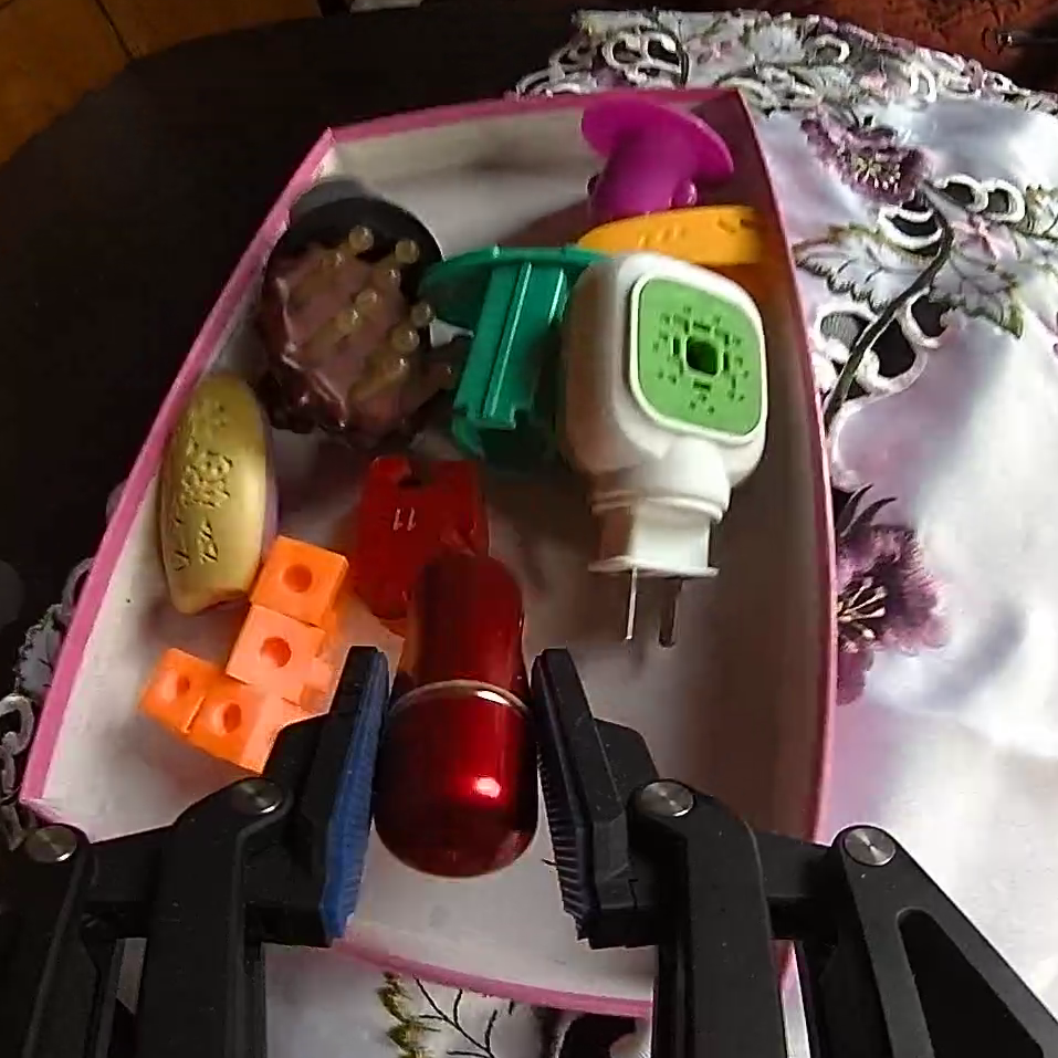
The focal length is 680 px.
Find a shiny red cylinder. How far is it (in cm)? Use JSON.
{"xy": [457, 791], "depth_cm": 9.2}
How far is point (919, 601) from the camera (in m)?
0.14
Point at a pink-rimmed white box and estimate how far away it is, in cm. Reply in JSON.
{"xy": [733, 711], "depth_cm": 14.2}
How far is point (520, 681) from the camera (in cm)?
10.8
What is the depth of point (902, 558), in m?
0.15
